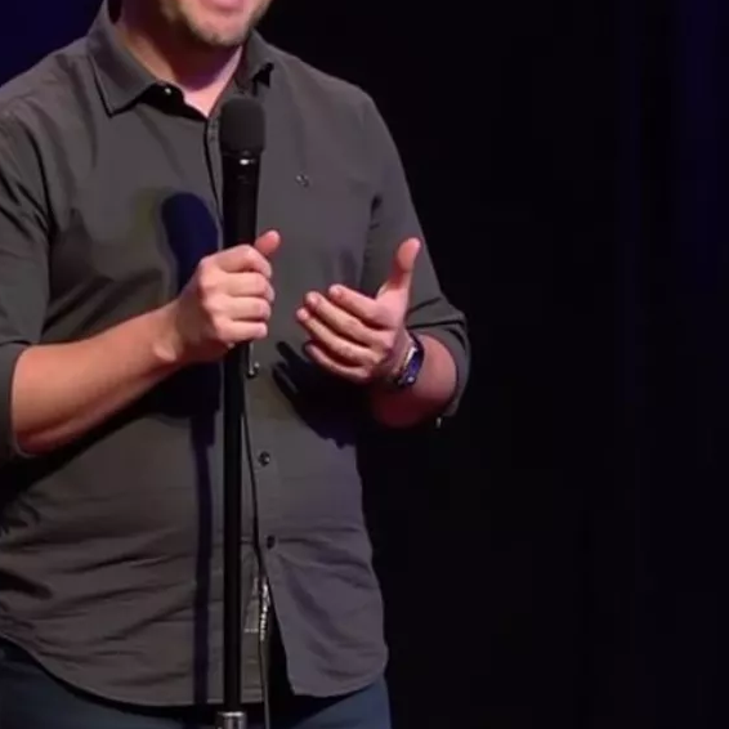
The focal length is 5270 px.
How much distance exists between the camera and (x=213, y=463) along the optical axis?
14.7ft

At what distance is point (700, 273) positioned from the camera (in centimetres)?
853

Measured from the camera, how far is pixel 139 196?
4.50m

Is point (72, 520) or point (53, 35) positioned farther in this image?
point (53, 35)

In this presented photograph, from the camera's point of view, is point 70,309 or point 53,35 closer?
point 70,309

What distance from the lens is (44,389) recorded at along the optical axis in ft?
14.1

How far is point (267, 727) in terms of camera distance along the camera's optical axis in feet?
14.4

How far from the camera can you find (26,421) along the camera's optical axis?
4319mm

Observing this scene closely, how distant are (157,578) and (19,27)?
3496 mm

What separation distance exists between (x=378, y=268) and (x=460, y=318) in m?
0.17

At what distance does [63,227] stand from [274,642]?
0.40 m

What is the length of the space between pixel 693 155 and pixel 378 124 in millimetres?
3647

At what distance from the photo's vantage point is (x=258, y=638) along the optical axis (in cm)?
440

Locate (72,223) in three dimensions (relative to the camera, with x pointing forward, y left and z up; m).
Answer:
(4.48, 0.25, 0.12)

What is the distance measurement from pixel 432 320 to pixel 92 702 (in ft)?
2.25

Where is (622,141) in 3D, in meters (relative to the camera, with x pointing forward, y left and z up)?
(8.49, -0.41, 0.36)

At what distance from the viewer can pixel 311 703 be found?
447cm

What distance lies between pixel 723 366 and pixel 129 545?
4202mm

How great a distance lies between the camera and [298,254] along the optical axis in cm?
459

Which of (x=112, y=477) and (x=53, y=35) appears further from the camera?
(x=53, y=35)

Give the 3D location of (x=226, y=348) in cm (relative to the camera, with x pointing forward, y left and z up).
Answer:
(404, 11, 1)
